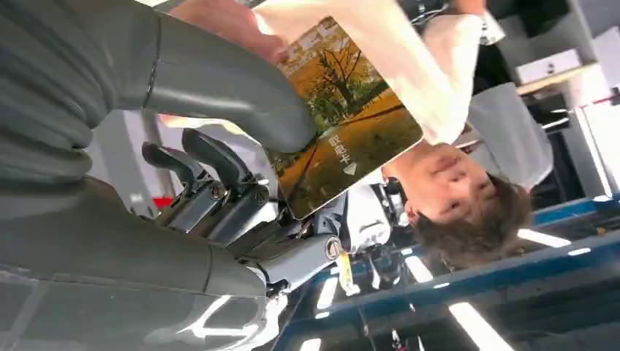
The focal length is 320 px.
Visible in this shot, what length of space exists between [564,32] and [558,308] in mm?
2468

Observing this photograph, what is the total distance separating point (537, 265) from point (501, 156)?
2579 mm

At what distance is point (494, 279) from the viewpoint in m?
3.785

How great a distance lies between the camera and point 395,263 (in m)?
1.999

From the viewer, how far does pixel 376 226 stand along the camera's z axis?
1.934 meters

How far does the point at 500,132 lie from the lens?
188.7cm

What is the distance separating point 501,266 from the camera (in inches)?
148.81

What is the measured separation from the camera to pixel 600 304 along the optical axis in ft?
9.298

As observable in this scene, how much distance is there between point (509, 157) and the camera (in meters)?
1.898

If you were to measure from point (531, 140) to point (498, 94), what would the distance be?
1.109 feet

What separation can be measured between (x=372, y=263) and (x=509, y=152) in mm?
1067

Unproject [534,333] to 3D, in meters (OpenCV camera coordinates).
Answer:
(1.978, 1.380, 2.768)

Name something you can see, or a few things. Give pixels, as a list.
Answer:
- card (343, 124)

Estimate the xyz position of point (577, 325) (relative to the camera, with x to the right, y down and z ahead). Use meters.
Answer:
(2.290, 1.260, 2.683)

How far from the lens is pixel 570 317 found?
280.1 cm
